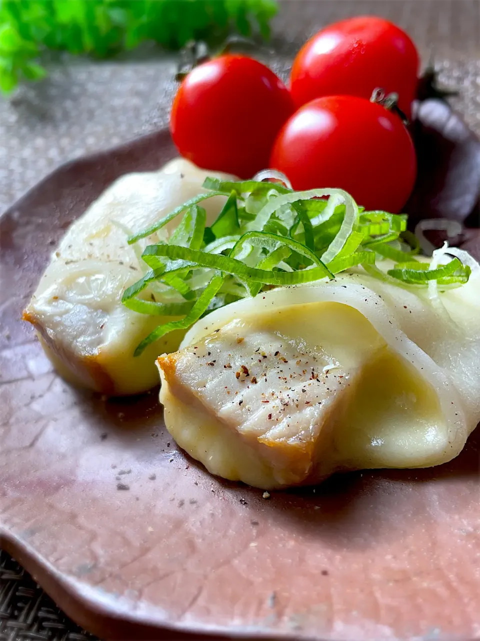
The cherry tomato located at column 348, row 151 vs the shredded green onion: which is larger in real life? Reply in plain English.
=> Comparing the shredded green onion with the cherry tomato located at column 348, row 151 by longest dimension, the larger is the shredded green onion.
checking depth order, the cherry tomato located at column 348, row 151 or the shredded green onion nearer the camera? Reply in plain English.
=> Looking at the cherry tomato located at column 348, row 151 and the shredded green onion, the camera sits closer to the shredded green onion.
